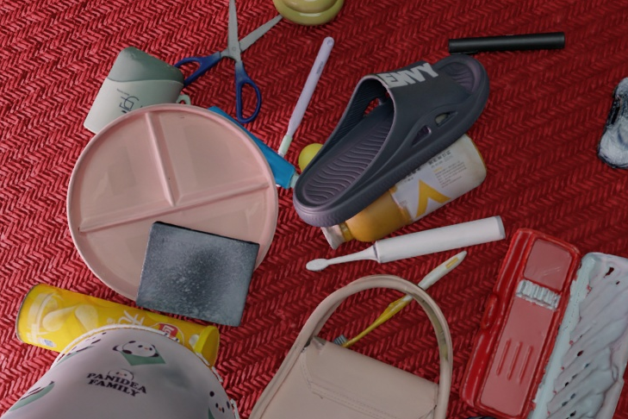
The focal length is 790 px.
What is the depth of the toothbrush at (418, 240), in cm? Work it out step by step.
Edges: (305, 267), (503, 227)
Physical span parallel to the image plane ≈ 22.3 cm
Apparent span = √((503 − 305)² + (267 − 227)²) = 202 px
Distance from the camera = focal length × physical span / apparent span = 790 × 22.3 / 202 = 87.2 cm
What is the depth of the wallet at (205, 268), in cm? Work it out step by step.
Edges: (143, 262), (250, 284)
Physical span parallel to the image plane ≈ 12.0 cm
Apparent span = √((250 − 143)² + (284 − 262)²) = 109 px
Distance from the camera = focal length × physical span / apparent span = 790 × 12.0 / 109 = 87.0 cm
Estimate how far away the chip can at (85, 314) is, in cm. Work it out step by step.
Edges: (19, 310), (215, 358)
Physical span parallel to the image plane ≈ 22.4 cm
Apparent span = √((215 − 19)² + (358 − 310)²) = 202 px
Distance from the camera = focal length × physical span / apparent span = 790 × 22.4 / 202 = 87.6 cm
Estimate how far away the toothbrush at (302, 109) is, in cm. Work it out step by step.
Edges: (326, 36), (284, 187)
Physical span parallel to the image plane ≈ 18.4 cm
Apparent span = √((326 − 284)² + (187 − 36)²) = 157 px
Distance from the camera = focal length × physical span / apparent span = 790 × 18.4 / 157 = 92.6 cm
